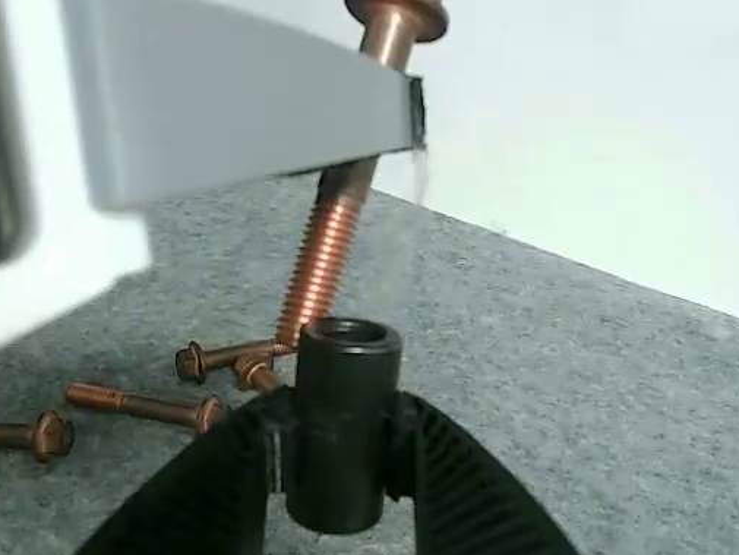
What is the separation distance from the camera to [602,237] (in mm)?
457

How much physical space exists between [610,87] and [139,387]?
13.02 inches

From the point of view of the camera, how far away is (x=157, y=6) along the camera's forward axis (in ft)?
0.235

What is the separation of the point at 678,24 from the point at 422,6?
0.331 m

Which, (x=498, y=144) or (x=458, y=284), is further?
(x=498, y=144)

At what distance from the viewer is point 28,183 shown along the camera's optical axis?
0.217 feet

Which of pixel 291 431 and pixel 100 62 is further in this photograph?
pixel 291 431

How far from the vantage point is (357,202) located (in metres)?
0.124

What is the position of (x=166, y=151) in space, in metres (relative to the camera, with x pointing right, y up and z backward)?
(-0.022, 0.014, -0.073)

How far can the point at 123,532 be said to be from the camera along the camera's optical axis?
0.084m

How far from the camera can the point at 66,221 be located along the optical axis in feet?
0.224

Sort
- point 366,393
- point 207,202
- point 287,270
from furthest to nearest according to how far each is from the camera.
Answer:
point 207,202, point 287,270, point 366,393

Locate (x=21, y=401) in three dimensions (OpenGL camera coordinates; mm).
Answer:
(-152, -54, -291)

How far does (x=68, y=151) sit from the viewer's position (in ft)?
0.223

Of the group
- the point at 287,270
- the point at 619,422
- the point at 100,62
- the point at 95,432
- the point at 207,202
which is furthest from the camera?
the point at 207,202

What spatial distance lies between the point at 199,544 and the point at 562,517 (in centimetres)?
22.0

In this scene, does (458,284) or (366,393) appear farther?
(458,284)

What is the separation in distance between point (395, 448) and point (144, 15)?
0.078 metres

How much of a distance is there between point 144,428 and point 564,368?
0.713 feet

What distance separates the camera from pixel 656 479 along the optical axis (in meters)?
0.295

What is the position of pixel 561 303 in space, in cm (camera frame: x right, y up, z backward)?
(12.1, -1.7, -41.7)

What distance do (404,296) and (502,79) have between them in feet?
0.561

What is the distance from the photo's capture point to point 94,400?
0.290 m
